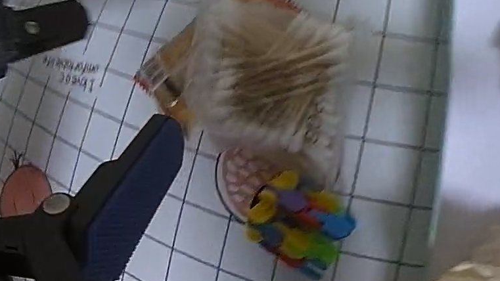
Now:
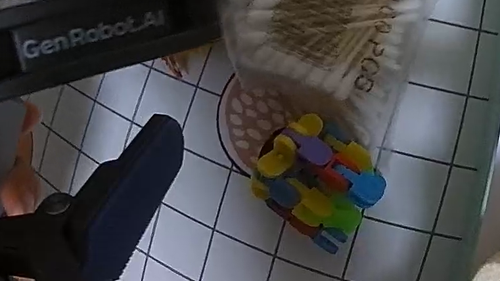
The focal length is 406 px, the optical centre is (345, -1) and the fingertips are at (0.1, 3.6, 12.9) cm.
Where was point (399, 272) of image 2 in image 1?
out of view
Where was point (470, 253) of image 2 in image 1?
[425, 277]
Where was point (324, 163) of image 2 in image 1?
[300, 209]
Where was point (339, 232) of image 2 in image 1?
[320, 261]
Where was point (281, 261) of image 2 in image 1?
out of view
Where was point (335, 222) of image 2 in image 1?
[315, 254]
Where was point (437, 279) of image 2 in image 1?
out of view
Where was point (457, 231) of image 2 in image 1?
[420, 260]
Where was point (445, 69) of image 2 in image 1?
[404, 128]
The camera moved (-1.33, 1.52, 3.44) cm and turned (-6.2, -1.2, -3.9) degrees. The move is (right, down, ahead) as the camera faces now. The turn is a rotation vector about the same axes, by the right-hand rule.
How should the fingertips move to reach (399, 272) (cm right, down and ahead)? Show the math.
Same point in image 1: out of view, so can't triangulate
Depth: about 13.6 cm
Right of the camera: about 2.2 cm
Down from the camera: about 11.0 cm
From the fingertips = (right, down, depth) - fingertips = (2.2, 11.0, 13.6) - (0.1, 3.6, 12.9) = (2.1, 7.4, 0.7) cm
If I closed now, would that point be between the fingertips? no
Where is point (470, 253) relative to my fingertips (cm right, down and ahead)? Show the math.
Same point in image 1: (425, 277)
Lens distortion: too large to triangulate
Depth: about 11.8 cm
Right of the camera: about 4.4 cm
Down from the camera: about 9.0 cm
From the fingertips = (right, down, depth) - fingertips = (4.4, 9.0, 11.8) - (0.1, 3.6, 12.9) = (4.3, 5.4, -1.1) cm
If I closed now, would that point be between the fingertips? no
